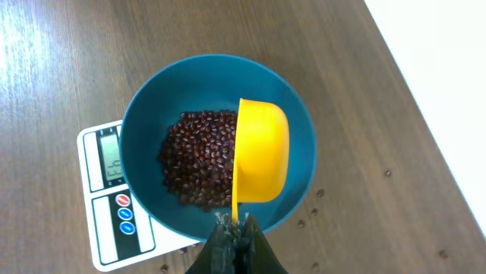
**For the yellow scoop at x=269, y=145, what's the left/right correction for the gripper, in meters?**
Right: 0.014 m.

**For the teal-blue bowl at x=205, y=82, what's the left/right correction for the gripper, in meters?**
Left: 0.038 m.

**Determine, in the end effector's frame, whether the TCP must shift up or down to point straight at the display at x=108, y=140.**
Down.

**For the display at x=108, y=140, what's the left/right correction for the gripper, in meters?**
Left: 0.150 m.

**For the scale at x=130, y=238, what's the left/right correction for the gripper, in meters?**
Left: 0.112 m.

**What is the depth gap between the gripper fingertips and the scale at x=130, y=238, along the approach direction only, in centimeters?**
11.1 cm.

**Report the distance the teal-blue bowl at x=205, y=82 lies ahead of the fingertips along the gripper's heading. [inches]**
7.4 in.

